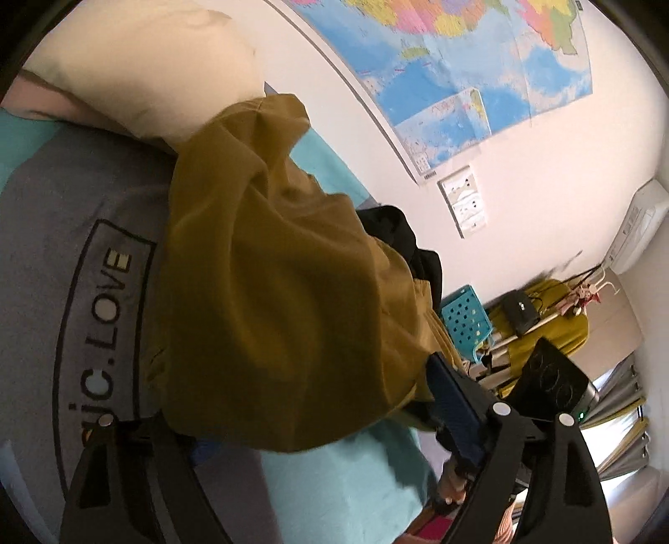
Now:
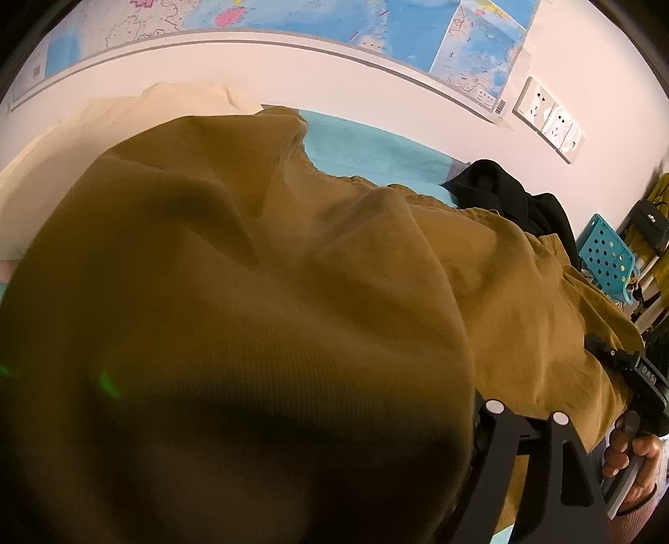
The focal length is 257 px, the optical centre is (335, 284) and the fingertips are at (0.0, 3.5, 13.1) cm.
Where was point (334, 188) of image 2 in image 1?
[303, 178]
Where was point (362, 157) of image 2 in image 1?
[309, 162]
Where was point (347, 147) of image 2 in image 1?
[303, 149]
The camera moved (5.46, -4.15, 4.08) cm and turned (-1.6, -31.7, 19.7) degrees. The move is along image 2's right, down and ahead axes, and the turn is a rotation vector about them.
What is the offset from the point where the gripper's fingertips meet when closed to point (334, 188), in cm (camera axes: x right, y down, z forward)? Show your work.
Same point in image 1: (303, 178)
Lens distortion: too large to triangulate
Depth by eye ≈ 15.0 cm
Right of the camera ≈ 0.0 cm
Down from the camera ≈ -5.9 cm
From the fingertips = (right, down, depth) - fingertips = (0.0, -5.9, 15.0) - (0.0, 3.5, 13.1) = (0.0, -9.4, 1.9) cm
Between the fingers? no
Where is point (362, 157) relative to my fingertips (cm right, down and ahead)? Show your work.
Same point in image 1: (309, 162)
Lens distortion: too large to triangulate
Depth by eye ≈ 29.9 cm
Right of the camera ≈ 3.5 cm
Down from the camera ≈ -16.2 cm
From the fingertips = (right, down, depth) - fingertips = (3.5, -16.2, 29.9) - (0.0, 3.5, 13.1) = (3.5, -19.7, 16.8) cm
Between the fingers? no
